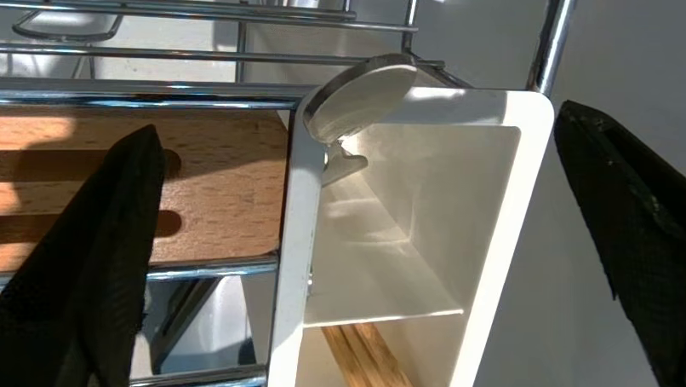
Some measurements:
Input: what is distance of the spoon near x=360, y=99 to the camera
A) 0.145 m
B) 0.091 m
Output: A)
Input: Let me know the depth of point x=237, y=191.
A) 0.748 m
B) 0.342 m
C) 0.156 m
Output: C)
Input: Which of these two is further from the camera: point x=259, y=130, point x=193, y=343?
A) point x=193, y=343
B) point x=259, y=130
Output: A)
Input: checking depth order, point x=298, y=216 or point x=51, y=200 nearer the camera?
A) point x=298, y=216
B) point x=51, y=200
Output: B)
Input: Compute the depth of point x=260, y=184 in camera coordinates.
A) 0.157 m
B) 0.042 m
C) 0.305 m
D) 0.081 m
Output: A)
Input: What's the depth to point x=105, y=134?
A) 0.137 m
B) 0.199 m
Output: A)
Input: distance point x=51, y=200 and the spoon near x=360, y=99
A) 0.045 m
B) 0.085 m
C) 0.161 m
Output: B)
